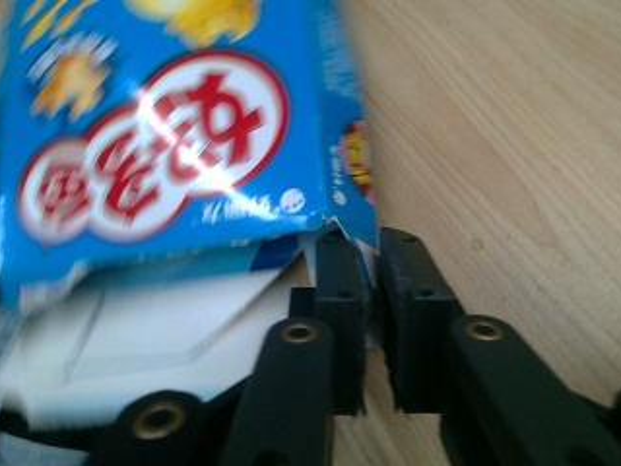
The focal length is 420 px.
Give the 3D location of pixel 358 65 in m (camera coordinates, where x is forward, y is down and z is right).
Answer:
(0.153, -0.061, 0.018)

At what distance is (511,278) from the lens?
11.2 cm

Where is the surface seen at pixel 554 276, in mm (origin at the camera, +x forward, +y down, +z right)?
(110, 12, 66)

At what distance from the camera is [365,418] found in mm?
104

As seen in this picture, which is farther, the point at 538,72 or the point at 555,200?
the point at 538,72

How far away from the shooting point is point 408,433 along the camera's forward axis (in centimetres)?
10.1

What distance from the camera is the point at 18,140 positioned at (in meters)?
0.13

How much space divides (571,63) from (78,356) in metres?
0.17

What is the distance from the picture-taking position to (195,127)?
0.11 metres

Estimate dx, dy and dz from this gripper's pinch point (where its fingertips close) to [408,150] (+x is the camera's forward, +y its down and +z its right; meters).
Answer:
(0.022, -0.033, 0.018)

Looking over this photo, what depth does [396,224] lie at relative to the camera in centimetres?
12.4

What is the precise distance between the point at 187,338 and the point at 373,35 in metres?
0.13

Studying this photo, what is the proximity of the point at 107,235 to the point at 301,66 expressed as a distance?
0.234ft

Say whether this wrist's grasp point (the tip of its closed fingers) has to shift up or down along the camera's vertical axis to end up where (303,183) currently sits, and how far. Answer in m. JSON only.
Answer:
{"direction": "up", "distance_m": 0.018}

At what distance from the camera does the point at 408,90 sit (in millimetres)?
145

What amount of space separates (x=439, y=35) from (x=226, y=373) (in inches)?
5.37

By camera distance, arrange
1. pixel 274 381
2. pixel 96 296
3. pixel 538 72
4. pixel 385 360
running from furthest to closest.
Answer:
pixel 538 72 > pixel 96 296 > pixel 385 360 > pixel 274 381

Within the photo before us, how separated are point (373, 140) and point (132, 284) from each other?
0.08m

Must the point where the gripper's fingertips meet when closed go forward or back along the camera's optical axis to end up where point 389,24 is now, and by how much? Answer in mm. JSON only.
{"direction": "forward", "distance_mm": 48}

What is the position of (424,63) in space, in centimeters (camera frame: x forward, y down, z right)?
(14.9, -6.1, 4.1)

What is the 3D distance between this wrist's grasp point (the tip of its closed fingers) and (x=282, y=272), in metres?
0.02

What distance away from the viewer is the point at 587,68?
0.14 metres

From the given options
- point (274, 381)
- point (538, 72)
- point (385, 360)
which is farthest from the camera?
point (538, 72)

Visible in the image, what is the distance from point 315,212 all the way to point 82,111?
0.08 m

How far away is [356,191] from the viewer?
102 millimetres

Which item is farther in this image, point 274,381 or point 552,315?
point 552,315

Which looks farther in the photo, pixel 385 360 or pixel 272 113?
pixel 272 113
